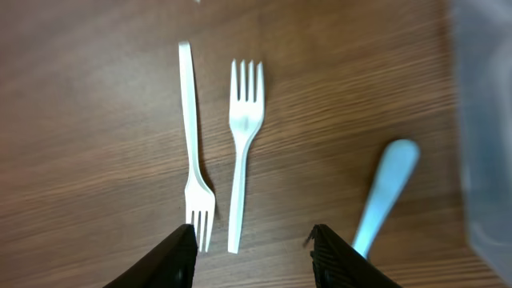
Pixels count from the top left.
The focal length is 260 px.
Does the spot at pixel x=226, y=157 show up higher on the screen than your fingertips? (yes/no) Yes
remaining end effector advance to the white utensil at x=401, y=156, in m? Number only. 0.096
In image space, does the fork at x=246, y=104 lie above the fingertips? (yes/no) Yes
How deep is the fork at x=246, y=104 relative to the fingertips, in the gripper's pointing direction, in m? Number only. 0.125
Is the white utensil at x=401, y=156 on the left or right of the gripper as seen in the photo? right
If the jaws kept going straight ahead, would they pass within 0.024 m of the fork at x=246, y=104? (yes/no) Yes
